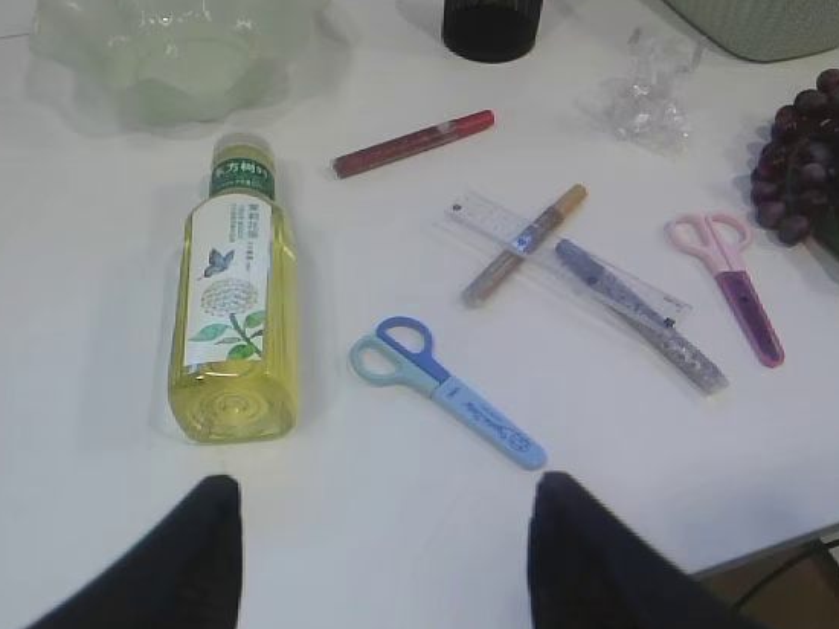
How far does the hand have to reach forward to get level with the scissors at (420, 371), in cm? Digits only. 28.2
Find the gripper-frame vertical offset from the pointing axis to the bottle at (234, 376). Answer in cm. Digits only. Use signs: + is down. +7.4
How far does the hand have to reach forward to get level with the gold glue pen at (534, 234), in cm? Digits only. 37.6
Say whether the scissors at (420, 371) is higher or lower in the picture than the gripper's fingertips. higher
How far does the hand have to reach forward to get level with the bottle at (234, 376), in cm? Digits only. 21.7
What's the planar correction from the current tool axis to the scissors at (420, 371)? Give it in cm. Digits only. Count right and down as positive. [+2.3, +10.1]
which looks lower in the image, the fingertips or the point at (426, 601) the point at (426, 601)
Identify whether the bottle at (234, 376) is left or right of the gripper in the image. left
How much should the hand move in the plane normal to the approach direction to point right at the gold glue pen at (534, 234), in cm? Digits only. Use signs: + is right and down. [+10.1, +4.5]
